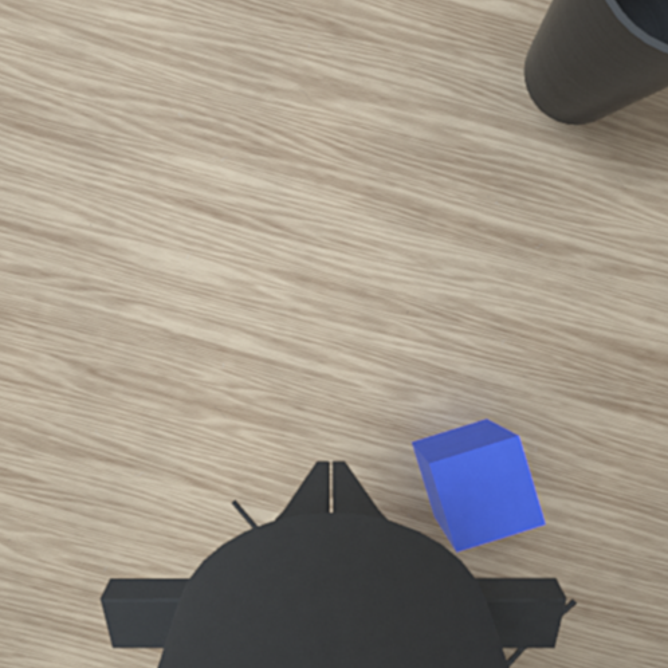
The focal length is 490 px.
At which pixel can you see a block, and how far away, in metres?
[478,483], 0.246 metres

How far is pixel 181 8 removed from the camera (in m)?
0.28

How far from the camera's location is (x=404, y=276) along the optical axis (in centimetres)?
29.1

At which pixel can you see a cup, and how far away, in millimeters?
[605, 47], 214 millimeters

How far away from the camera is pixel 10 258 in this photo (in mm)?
283

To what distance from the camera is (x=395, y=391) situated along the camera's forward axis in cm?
29.1

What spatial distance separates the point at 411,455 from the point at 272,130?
207mm

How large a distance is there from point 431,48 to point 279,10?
9.1 cm

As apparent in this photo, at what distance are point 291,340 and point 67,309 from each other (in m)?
0.13

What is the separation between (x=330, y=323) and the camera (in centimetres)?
29.0

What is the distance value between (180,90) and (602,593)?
390 millimetres

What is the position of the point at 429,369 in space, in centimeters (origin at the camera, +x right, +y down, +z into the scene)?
(5.7, 2.1, 29.2)

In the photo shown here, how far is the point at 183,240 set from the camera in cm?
28.6

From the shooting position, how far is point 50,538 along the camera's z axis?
28.5 centimetres

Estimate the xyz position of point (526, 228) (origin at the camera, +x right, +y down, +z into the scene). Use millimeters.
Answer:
(113, -62, 293)

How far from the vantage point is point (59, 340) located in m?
0.28
